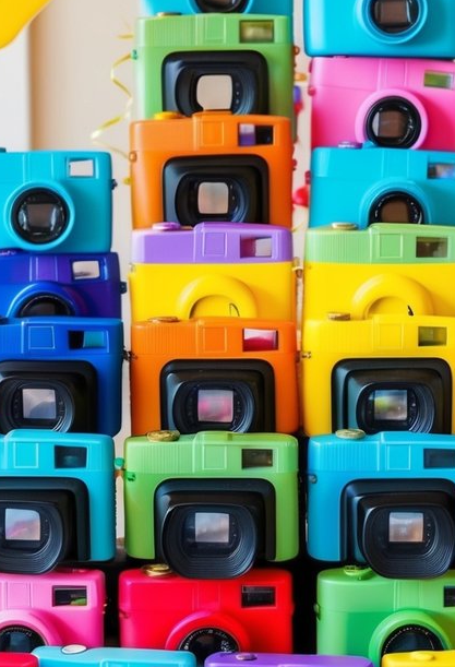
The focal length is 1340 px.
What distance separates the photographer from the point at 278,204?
4.92ft

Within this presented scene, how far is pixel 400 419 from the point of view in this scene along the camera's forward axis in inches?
53.3

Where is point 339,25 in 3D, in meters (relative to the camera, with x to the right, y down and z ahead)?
(0.13, -0.35, 1.52)

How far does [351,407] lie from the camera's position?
1.34m

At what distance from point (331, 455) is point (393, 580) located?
133mm

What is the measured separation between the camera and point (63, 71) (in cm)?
249

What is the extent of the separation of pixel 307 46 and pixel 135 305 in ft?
1.24

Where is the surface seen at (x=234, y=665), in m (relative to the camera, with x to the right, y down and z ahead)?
(0.01, 0.29, 1.18)

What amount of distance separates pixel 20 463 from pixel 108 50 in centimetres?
134

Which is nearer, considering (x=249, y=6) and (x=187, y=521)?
(x=187, y=521)

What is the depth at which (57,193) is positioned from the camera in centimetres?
147

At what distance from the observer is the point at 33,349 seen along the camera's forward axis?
1402 millimetres

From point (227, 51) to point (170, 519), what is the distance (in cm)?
54

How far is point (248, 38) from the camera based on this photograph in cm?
152

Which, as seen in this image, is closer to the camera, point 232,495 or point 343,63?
point 232,495

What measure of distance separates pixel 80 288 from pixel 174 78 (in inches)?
10.3

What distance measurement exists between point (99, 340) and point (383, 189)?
0.35 meters

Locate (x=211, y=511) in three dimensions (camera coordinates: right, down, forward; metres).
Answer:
(-0.02, 0.17, 1.29)

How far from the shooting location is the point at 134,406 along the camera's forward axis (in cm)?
140

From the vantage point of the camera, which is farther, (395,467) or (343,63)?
(343,63)

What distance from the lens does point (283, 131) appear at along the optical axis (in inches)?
58.3
